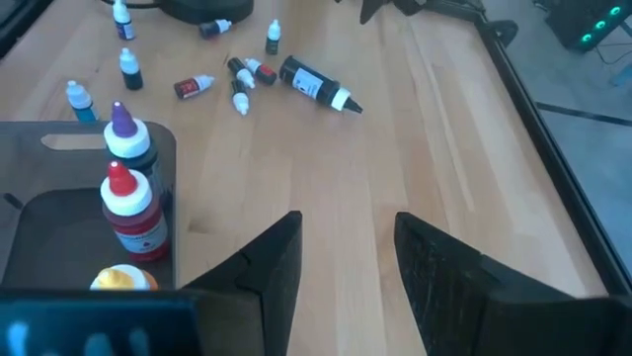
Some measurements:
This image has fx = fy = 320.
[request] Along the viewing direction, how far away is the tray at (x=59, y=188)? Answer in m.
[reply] 0.286
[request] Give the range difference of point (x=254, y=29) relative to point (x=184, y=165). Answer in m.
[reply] 0.154
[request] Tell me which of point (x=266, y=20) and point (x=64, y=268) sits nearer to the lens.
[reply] point (x=64, y=268)
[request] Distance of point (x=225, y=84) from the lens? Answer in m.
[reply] 0.407
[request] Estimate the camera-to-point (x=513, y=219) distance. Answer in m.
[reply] 0.404
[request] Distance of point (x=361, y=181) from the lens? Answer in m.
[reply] 0.378
